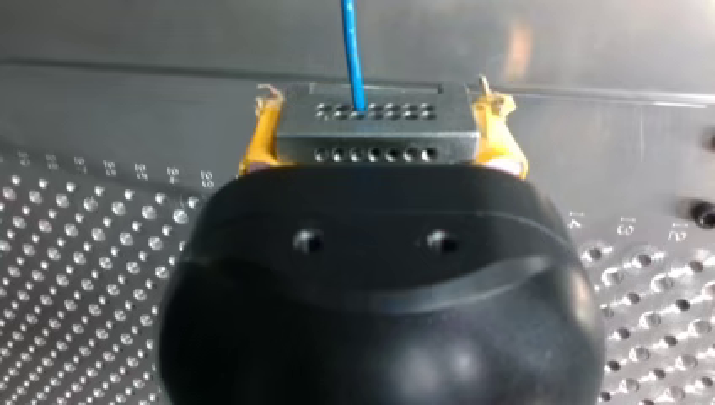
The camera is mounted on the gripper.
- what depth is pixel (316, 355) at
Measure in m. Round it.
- 0.07 metres
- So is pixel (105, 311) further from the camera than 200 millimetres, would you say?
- yes
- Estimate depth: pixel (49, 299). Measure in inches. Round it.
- 14 inches
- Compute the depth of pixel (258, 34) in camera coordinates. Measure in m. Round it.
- 0.22 metres
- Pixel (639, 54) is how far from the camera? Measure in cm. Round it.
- 19 centimetres
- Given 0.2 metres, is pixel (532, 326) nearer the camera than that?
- yes
